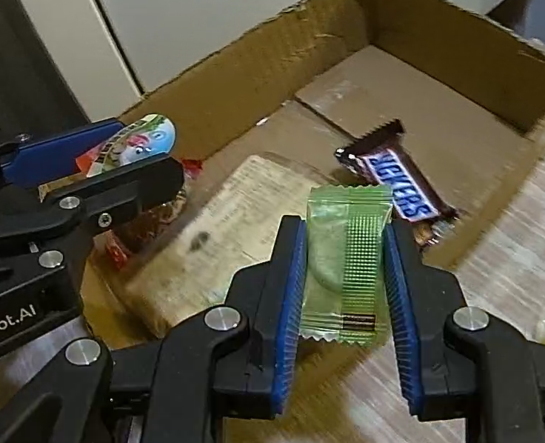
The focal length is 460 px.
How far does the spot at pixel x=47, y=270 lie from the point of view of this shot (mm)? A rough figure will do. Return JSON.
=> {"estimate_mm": 107}
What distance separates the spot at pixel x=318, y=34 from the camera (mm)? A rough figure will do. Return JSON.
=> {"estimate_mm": 291}
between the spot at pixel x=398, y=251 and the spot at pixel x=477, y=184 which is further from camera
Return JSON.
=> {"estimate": "spot at pixel x=477, y=184"}
